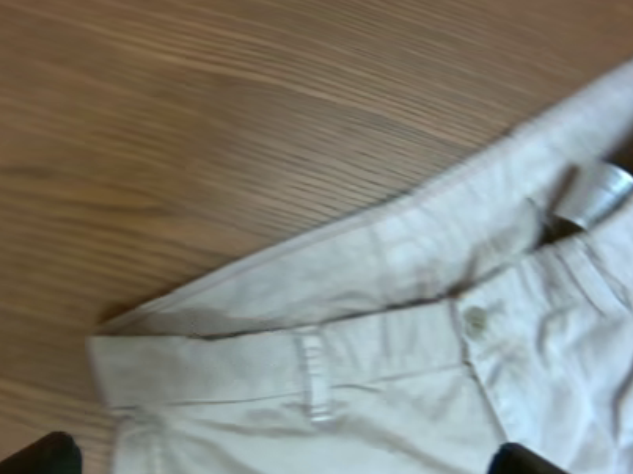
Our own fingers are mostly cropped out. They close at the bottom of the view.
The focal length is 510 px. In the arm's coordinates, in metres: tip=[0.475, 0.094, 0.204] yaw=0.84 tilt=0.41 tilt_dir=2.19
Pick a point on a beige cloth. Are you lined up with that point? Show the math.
Beige cloth: at (325, 380)
Going straight down, the gripper lands at: (251, 316)
Error right in the image ≈ 0.046 m
Error up in the image ≈ -0.039 m
Image right, in the arm's axes = (cos(yaw), sin(yaw)) = (cos(0.84), sin(0.84)) = (0.667, 0.745)
Image up, in the arm's axes = (-sin(yaw), cos(yaw)) = (-0.745, 0.667)
Move = error right × image right + error up × image up = 0.046 × (0.667, 0.745) + (-0.039) × (-0.745, 0.667) = (0.060, 0.008) m
New position = tip + move = (0.475, 0.094) + (0.060, 0.008) = (0.535, 0.102) m
Distance to move = √(0.060² + 0.008²) = 0.061 m
Lined up (within 0.02 m)? 0.061 ≥ 0.02, so no
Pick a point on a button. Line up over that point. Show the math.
Button: at (476, 317)
Going straight down, the gripper lands at: (251, 316)
Error right in the image ≈ 0.139 m
Error up in the image ≈ -0.001 m
Image right, in the arm's axes = (cos(yaw), sin(yaw)) = (cos(0.84), sin(0.84)) = (0.667, 0.745)
Image up, in the arm's axes = (-sin(yaw), cos(yaw)) = (-0.745, 0.667)
Move = error right × image right + error up × image up = 0.139 × (0.667, 0.745) + (-0.001) × (-0.745, 0.667) = (0.093, 0.103) m
New position = tip + move = (0.475, 0.094) + (0.093, 0.103) = (0.568, 0.197) m
Distance to move = √(0.093² + 0.103²) = 0.139 m
Lined up already (within 0.02 m)? 0.139 ≥ 0.02, so no
